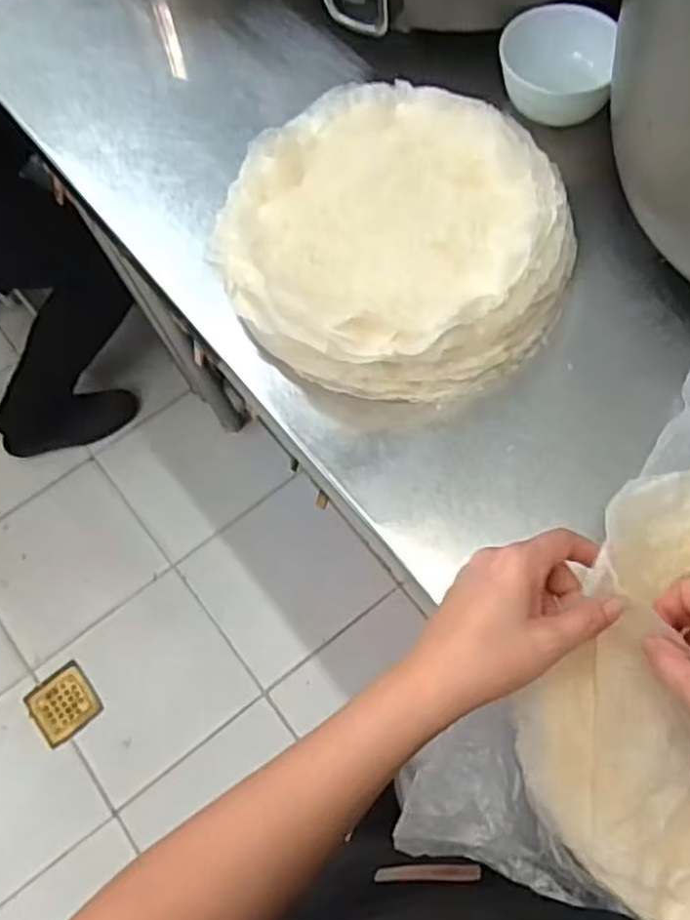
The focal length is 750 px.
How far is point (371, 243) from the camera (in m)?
0.543
